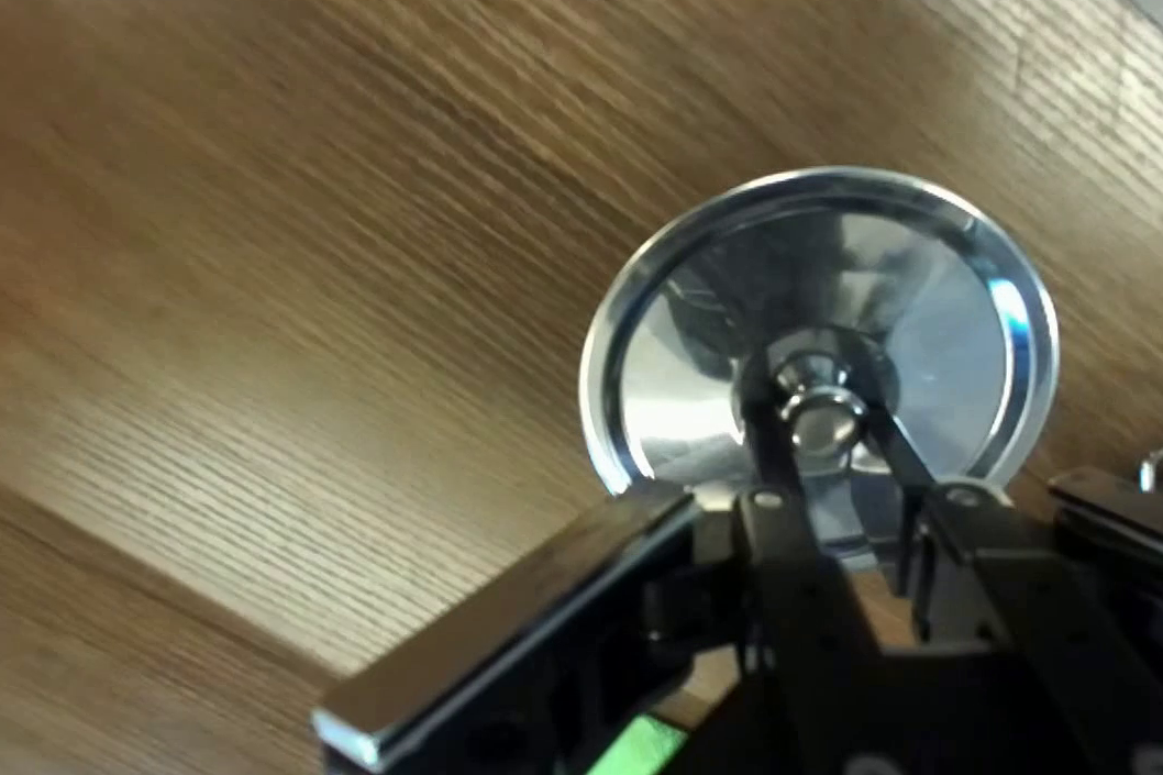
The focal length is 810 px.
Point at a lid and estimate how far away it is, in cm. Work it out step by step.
Location: (831, 256)
Opposite edges: (611, 287), (1043, 421)
Span in pixels = √((1043 − 611)² + (421 − 287)²) = 452 px
Actual span ≈ 10.0 cm
Depth = focal length × actual span / span in pixels = 810 × 10.0 / 452 = 17.9 cm
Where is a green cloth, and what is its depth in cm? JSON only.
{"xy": [655, 743], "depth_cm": 25.9}
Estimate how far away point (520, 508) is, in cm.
23.7
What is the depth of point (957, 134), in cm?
19.3
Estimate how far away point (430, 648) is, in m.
0.09
